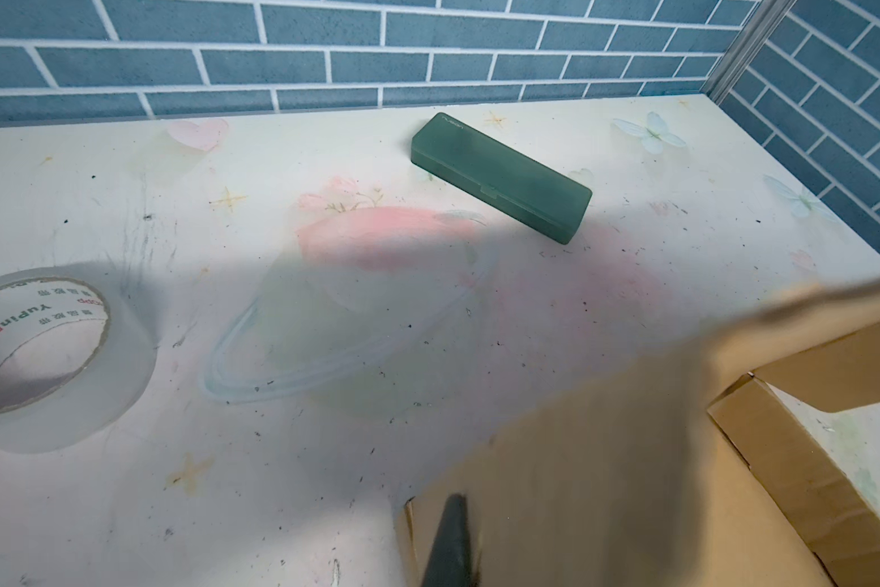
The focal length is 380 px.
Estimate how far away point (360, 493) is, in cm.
24.6
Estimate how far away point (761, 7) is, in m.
0.64
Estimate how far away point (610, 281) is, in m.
0.39
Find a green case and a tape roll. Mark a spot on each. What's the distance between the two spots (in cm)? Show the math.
Green case: pixel (457, 153), depth ≈ 41.3 cm
Tape roll: pixel (42, 311), depth ≈ 24.5 cm
Gap in the image plane ≈ 30.2 cm
Depth gap = 41.3 - 24.5 = 16.8 cm
Straight-line distance = sqrt(gap in the image plane^2 + depth gap^2) = sqrt(30.2^2 + 16.8^2) = 34.6 cm
